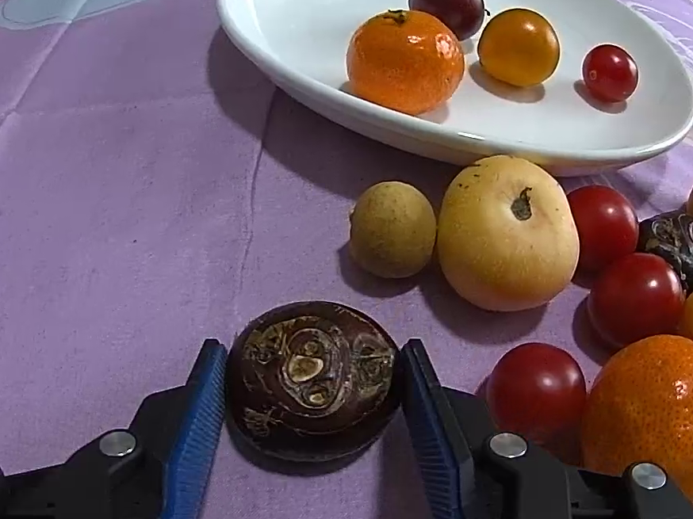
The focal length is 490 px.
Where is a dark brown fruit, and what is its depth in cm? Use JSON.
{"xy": [310, 387], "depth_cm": 10.4}
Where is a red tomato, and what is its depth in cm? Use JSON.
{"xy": [636, 302], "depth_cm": 12.0}
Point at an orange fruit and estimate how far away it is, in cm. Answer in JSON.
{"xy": [407, 66], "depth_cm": 17.0}
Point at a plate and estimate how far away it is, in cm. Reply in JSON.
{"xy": [292, 5], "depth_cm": 25.0}
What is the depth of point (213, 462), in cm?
11.4
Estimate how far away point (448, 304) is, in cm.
14.8
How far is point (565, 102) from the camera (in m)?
0.213
